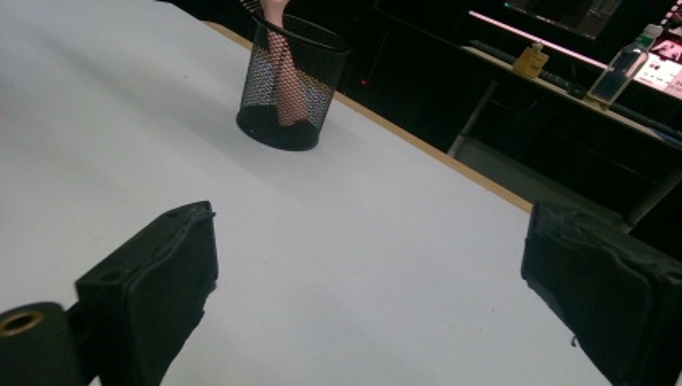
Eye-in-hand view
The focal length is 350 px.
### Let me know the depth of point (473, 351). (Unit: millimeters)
205 mm

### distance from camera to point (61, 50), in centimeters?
32.4 cm

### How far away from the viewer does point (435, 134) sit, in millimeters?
1726 mm

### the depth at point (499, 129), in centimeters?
161.1 cm

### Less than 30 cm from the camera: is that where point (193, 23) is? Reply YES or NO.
NO

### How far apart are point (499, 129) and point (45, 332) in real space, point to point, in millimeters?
1771 mm

